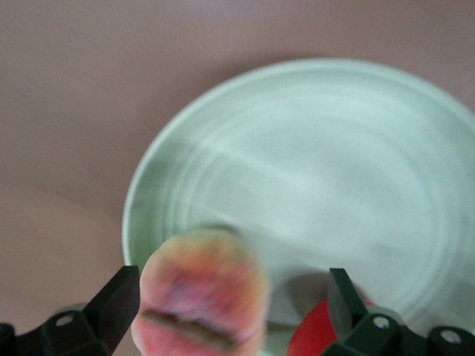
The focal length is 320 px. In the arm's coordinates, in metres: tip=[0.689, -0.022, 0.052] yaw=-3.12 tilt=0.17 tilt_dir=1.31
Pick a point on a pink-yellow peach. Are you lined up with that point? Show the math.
Pink-yellow peach: at (201, 294)
Going straight down, the gripper lands at: (239, 255)
Gap right in the picture ≈ -0.019 m
Gap up in the picture ≈ -0.013 m
Picture right, in the arm's axes = (cos(yaw), sin(yaw)) = (cos(-3.12), sin(-3.12)) = (-1.000, -0.022)
Picture up, in the arm's axes = (-sin(yaw), cos(yaw)) = (0.022, -1.000)
Move = gap right × picture right + gap up × picture up = -0.019 × (-1.000, -0.022) + (-0.013) × (0.022, -1.000) = (0.019, 0.013) m
Target = tip + move = (0.689, -0.022) + (0.019, 0.013) = (0.708, -0.009) m
Length of the move = √(0.019² + 0.013²) = 0.023 m
Lined up (within 0.02 m)? 0.023 ≥ 0.02, so no
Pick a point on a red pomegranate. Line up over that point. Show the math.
Red pomegranate: at (316, 334)
Going straight down, the gripper lands at: (239, 255)
Gap right in the picture ≈ 0.044 m
Gap up in the picture ≈ -0.048 m
Picture right, in the arm's axes = (cos(yaw), sin(yaw)) = (cos(-3.12), sin(-3.12)) = (-1.000, -0.022)
Picture up, in the arm's axes = (-sin(yaw), cos(yaw)) = (0.022, -1.000)
Move = gap right × picture right + gap up × picture up = 0.044 × (-1.000, -0.022) + (-0.048) × (0.022, -1.000) = (-0.045, 0.047) m
Target = tip + move = (0.689, -0.022) + (-0.045, 0.047) = (0.644, 0.025) m
Length of the move = √((-0.045)² + 0.047²) = 0.065 m
Already lined up (within 0.02 m)? 0.065 ≥ 0.02, so no
